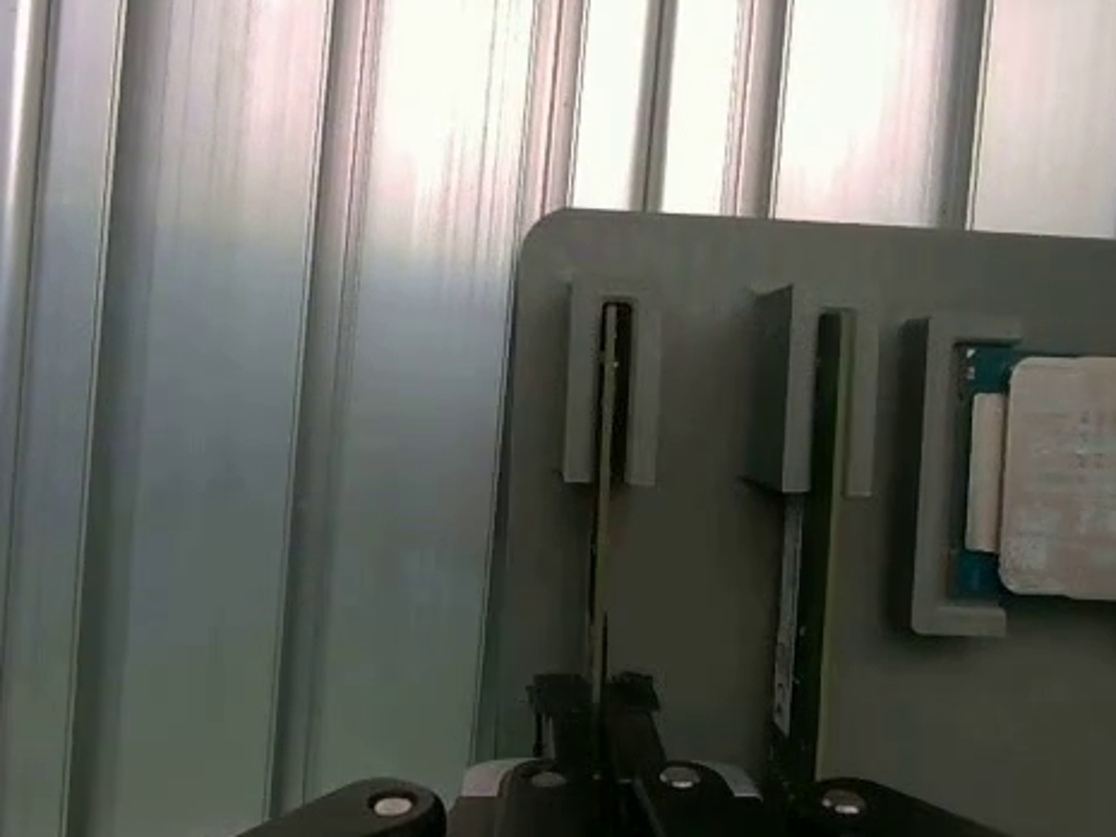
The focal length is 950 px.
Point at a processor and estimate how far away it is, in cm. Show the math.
Location: (1114, 476)
Opposite edges: (1094, 597), (1101, 355)
Size in the image = sqrt((1101 - 1094)^2 + (597 - 355)^2) = 242 px
Physical size: about 4.3 cm
Distance from the camera = focal length * physical size / size in the image = 950 * 4.3 / 242 = 16.9 cm
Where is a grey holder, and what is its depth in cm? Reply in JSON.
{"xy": [718, 298], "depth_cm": 17.5}
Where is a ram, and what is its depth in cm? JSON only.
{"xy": [601, 536], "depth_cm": 15.4}
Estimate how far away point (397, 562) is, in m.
0.18
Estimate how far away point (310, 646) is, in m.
0.18
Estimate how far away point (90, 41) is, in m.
0.18
